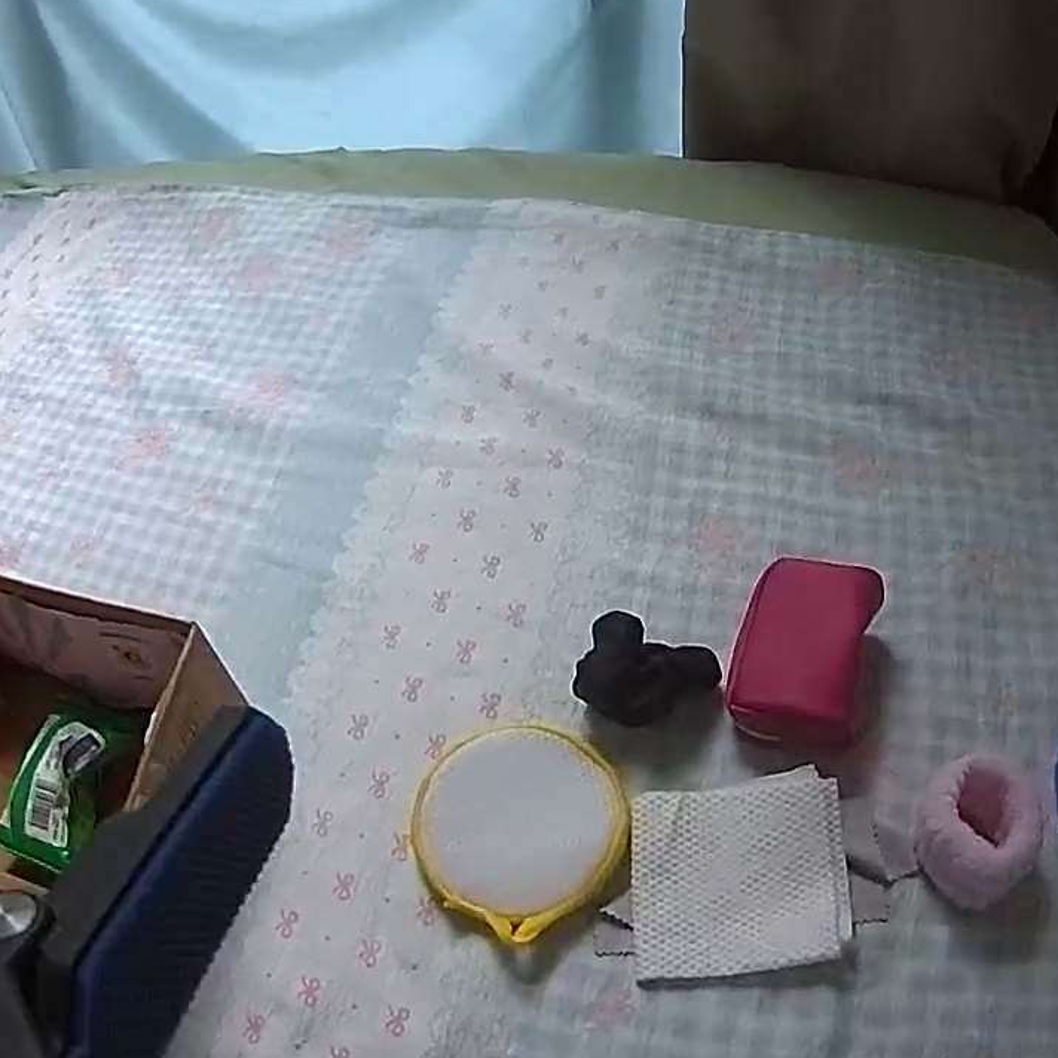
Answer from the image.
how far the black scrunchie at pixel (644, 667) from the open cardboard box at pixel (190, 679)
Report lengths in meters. roughly 0.233 meters
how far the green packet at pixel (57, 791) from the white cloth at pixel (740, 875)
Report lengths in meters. roughly 0.365 meters
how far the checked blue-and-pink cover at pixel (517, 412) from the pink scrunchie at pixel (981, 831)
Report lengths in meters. roughly 0.413 meters
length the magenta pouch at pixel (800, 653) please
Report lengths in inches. roughly 4.1 inches
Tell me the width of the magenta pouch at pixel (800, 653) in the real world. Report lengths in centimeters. roughly 7.1 centimeters
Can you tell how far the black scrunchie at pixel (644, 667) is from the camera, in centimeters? roughly 46.6 centimeters
